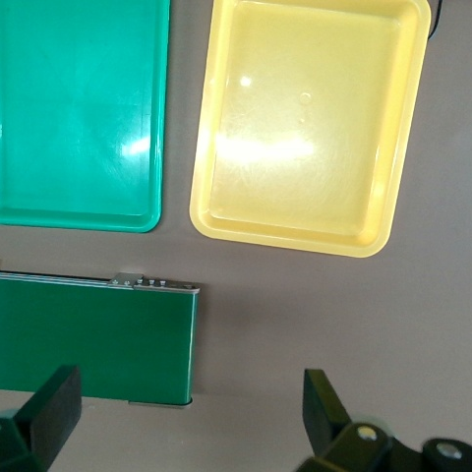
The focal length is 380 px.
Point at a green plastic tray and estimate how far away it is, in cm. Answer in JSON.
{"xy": [68, 73], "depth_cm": 50.5}
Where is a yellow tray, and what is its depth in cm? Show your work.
Position in the image: (313, 79)
Opposite edges: (201, 105), (409, 130)
Span in pixels = sqrt((409 - 201)**2 + (130 - 105)**2) = 209 px
Physical span ~ 26.5 cm
Depth = focal length * physical span / span in pixels = 380 * 26.5 / 209 = 48.2 cm
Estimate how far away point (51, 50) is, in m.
0.50
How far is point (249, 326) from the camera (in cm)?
54.8
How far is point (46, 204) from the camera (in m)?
0.53
